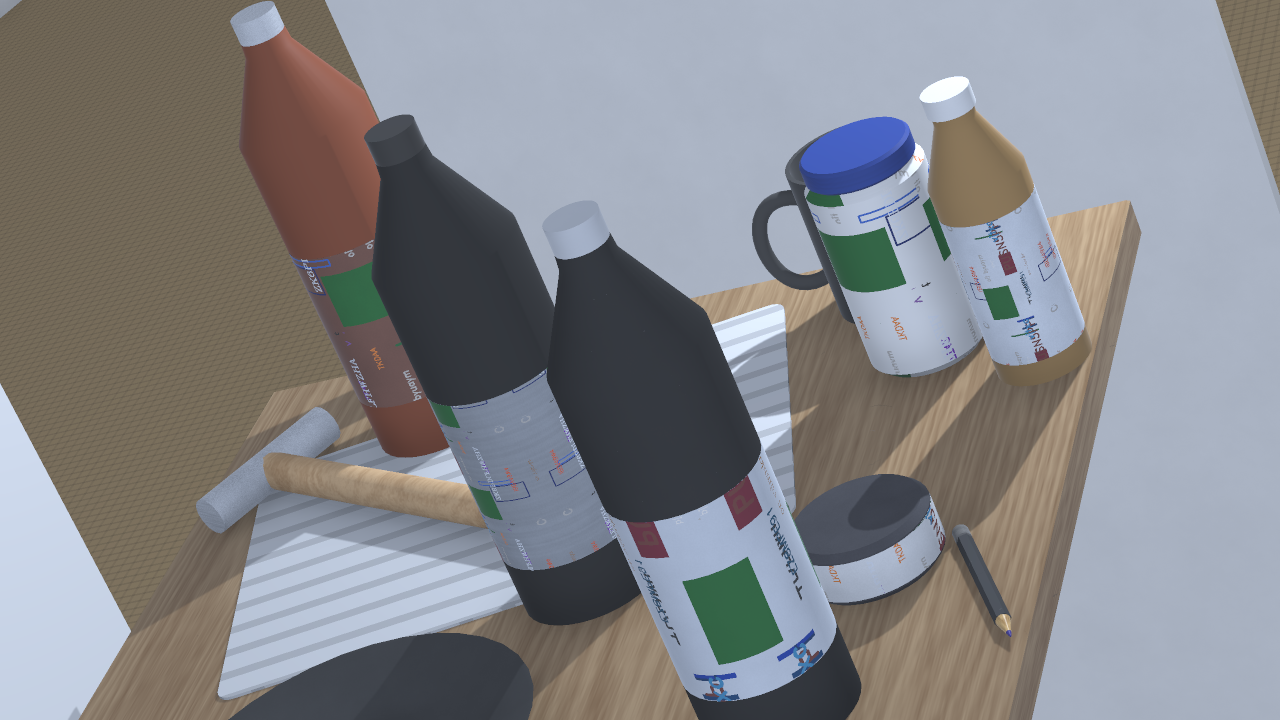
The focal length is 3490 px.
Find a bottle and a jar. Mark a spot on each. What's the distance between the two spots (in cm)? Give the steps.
Bottle: pixel (491, 376), depth ~ 195.0 cm
Jar: pixel (889, 247), depth ~ 208.4 cm
Difference in the image plane ~ 24.4 cm
Depth difference = 208.4 - 195.0 = 13.4 cm
Distance = sqrt(difference in the image plane**2 + depth difference**2) = sqrt(24.4**2 + 13.4**2) = 27.8 cm
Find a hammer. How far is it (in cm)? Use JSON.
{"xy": [330, 481], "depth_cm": 225.9}
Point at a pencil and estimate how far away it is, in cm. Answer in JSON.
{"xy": [982, 578], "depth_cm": 188.8}
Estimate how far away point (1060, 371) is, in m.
2.065
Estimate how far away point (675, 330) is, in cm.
173.7
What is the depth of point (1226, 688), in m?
2.843
